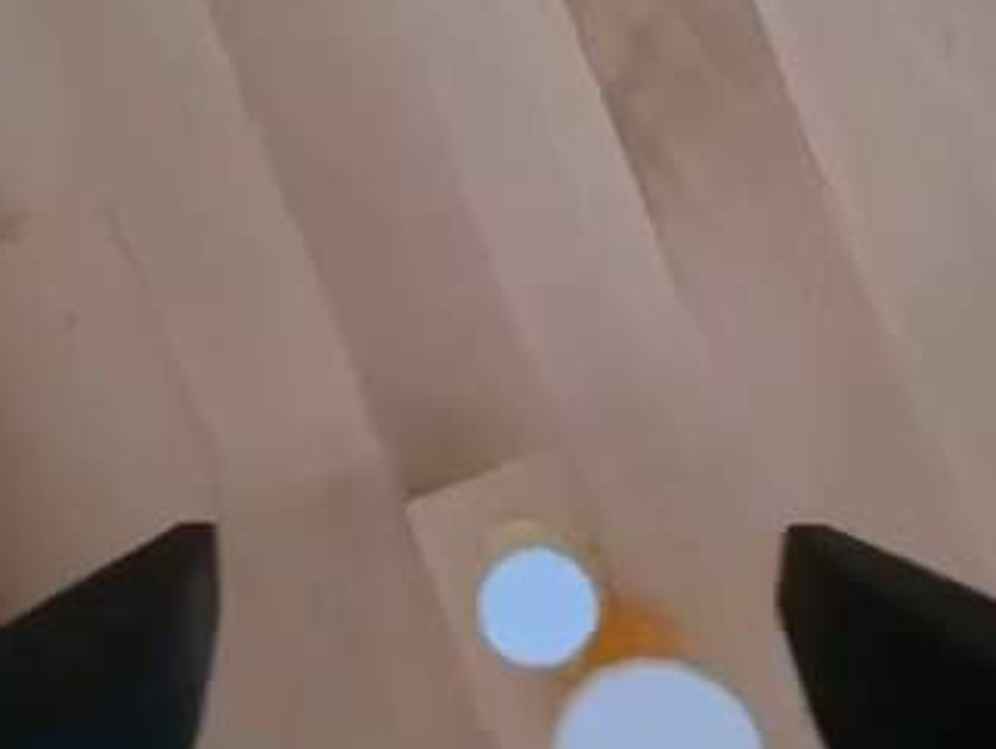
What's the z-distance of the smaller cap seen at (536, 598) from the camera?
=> About 22.4 centimetres.
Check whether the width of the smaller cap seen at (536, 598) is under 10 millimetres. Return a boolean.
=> False
